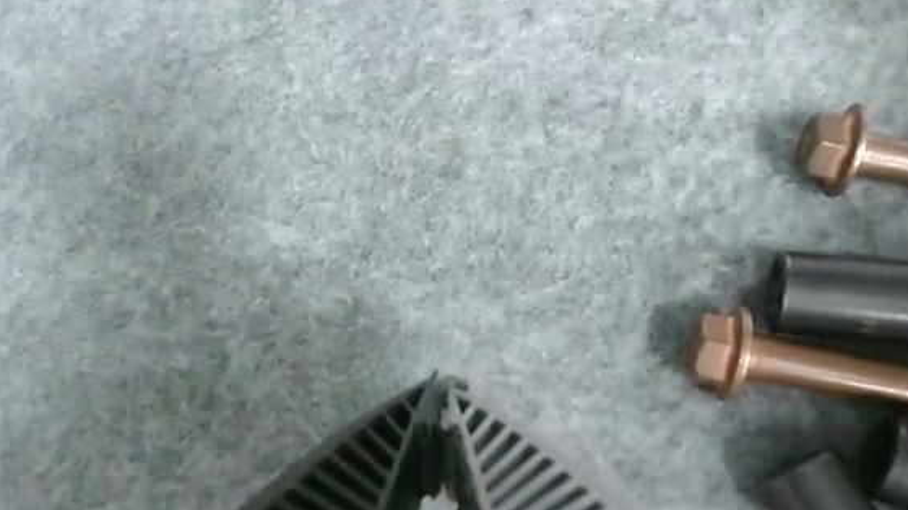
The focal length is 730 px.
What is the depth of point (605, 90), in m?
0.192
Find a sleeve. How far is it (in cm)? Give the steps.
Pixel: (871, 298)
Edges: (867, 336), (874, 260)
Span in the image = √((874 − 867)² + (336 − 260)²) = 76 px
Real span ≈ 1.6 cm
Depth = focal length × real span / span in the image = 730 × 1.6 / 76 = 15.4 cm
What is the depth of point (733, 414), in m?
0.163
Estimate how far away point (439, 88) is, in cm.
19.9
